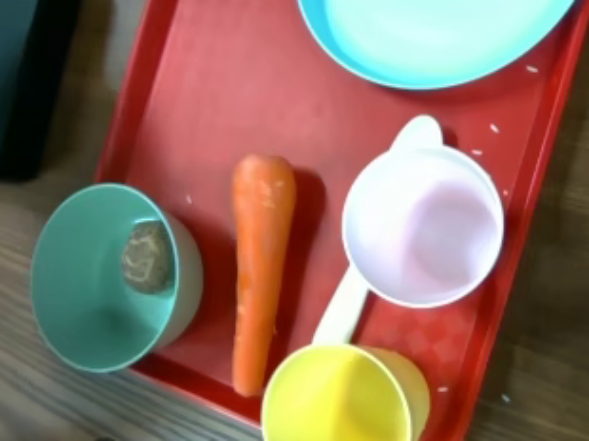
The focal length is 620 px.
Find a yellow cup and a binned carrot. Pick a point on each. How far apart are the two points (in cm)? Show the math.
Yellow cup: pixel (346, 396), depth ~ 35.6 cm
Binned carrot: pixel (265, 187), depth ~ 36.5 cm
Difference in the image plane ~ 13.1 cm
Depth difference = 36.5 - 35.6 = 0.9 cm
Total distance = sqrt(difference in the image plane**2 + depth difference**2) = sqrt(13.1**2 + 0.9**2) = 13.1 cm
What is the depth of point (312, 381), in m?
0.33
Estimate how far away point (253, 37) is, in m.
0.42
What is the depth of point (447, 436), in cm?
34.2
